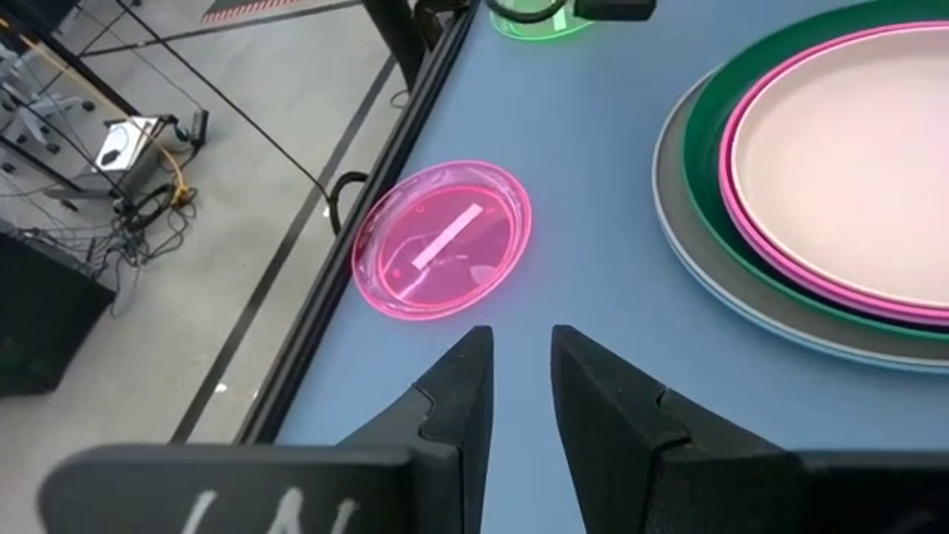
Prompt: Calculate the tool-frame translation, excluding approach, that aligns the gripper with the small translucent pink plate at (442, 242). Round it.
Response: 4cm left; 6cm down

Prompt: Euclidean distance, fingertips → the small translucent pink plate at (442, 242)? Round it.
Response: 30cm

